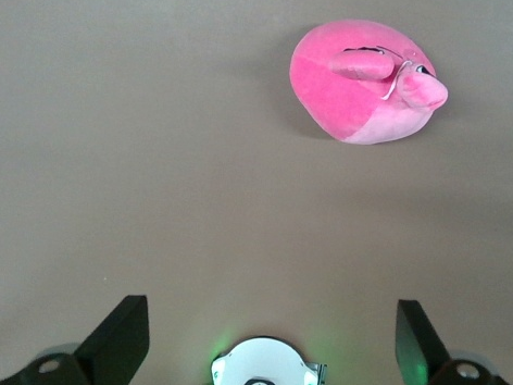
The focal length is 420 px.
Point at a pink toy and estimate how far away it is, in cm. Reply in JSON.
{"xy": [364, 81], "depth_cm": 43.7}
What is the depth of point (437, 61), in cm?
57.5
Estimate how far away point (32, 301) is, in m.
0.726
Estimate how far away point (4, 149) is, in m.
0.653
